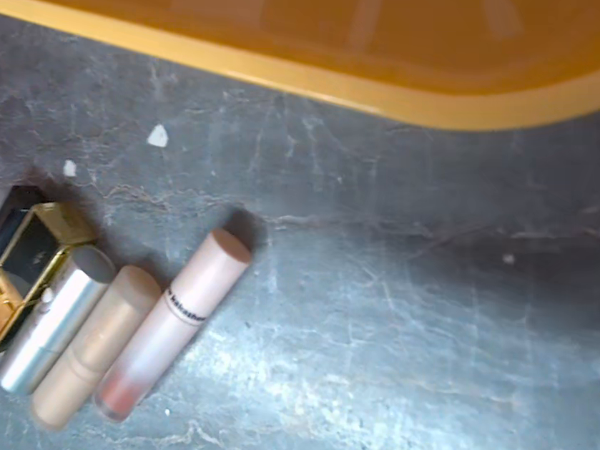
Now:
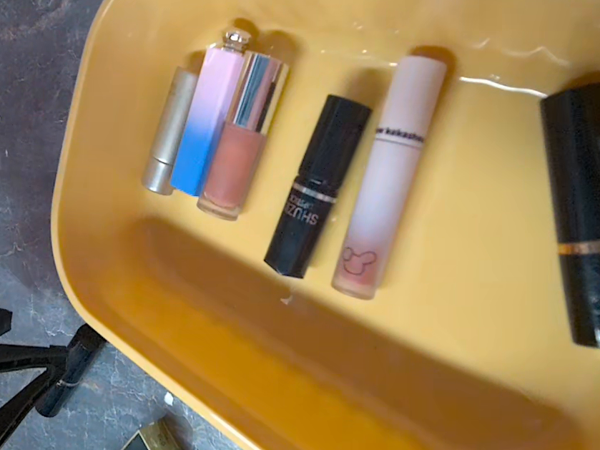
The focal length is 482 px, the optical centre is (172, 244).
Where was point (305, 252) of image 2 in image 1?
out of view
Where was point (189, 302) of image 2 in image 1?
[90, 6]
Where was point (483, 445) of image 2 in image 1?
[509, 63]
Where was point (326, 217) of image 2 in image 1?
out of view
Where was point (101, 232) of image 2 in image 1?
out of view
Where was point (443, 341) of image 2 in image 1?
out of view
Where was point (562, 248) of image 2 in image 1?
out of view
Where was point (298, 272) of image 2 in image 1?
out of view
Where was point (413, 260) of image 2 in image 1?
out of view
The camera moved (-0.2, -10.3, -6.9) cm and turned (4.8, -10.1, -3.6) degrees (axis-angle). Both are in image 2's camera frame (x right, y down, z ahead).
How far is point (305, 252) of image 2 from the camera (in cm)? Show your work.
In image 1: out of view, so can't triangulate
Depth by eye ≈ 21.9 cm
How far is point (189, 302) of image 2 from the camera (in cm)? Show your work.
In image 1: (90, 6)
Lens distortion: small, but non-square pixels can throw off triangulation
Depth by eye ≈ 27.1 cm
